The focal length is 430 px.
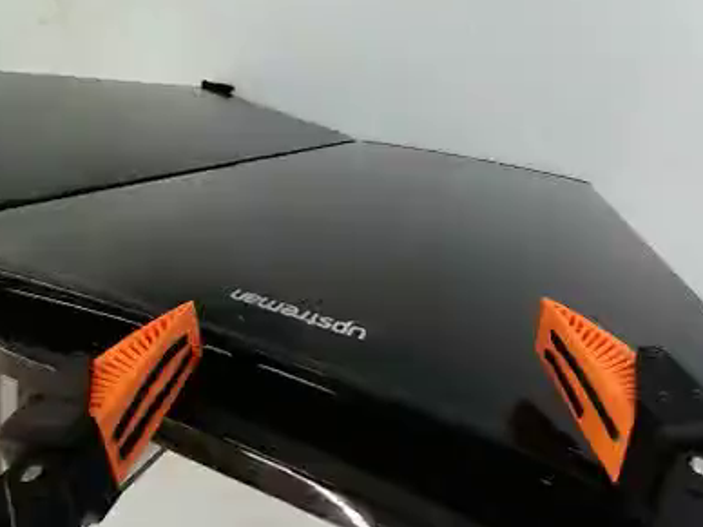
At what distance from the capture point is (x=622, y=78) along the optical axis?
0.710m

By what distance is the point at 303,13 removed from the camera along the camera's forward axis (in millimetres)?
873

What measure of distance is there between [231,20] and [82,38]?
468mm

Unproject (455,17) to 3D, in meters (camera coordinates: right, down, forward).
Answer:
(0.200, -0.472, 0.772)

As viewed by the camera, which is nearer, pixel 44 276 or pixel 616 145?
pixel 44 276

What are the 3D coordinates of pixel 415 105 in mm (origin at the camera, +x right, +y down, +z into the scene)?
(133, -325, 853)

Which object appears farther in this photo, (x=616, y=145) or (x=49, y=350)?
(x=616, y=145)

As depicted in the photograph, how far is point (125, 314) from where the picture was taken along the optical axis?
0.199m

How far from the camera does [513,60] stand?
0.761 m

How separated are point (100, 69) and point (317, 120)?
644 mm

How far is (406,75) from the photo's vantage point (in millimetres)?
839

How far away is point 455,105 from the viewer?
32.52 inches

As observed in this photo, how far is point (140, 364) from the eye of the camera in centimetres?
14.5

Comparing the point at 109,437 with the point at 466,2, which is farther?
the point at 466,2

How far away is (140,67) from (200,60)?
187 millimetres

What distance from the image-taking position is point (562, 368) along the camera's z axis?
0.528 feet

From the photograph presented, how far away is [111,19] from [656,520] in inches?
53.19

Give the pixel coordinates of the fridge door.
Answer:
(388, 254)
